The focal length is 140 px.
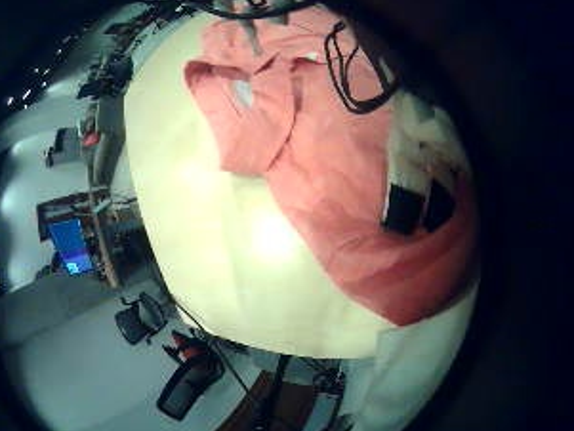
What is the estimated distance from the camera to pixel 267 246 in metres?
0.15

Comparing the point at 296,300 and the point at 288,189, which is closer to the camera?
the point at 288,189

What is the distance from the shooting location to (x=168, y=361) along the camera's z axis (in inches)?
23.96

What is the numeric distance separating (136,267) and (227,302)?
90.65 inches

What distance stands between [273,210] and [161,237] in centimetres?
24.1

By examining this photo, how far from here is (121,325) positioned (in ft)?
1.55

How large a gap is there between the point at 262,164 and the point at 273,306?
0.526ft

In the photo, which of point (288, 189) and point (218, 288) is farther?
point (218, 288)

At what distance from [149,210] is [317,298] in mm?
336

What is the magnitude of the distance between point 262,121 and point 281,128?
1.9cm

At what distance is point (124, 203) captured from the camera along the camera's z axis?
756 mm

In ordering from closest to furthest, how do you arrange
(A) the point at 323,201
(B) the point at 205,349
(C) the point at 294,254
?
1. (A) the point at 323,201
2. (C) the point at 294,254
3. (B) the point at 205,349

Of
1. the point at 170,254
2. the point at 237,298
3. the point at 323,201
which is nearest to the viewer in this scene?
the point at 323,201

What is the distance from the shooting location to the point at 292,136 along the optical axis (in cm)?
11.9

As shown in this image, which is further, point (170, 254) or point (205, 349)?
point (205, 349)

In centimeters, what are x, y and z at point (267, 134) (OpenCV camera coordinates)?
(-1.1, -7.0, 11.8)

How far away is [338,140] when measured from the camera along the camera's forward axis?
0.347 ft

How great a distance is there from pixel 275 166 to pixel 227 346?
6.340ft

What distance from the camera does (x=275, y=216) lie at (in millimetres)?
145

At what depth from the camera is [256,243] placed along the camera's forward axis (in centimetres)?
15.4

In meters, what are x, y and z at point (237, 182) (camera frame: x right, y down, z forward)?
(-0.051, -0.038, 0.150)

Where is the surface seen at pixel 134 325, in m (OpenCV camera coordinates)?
(-1.521, 1.181, 0.606)

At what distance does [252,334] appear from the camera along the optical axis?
0.575 feet
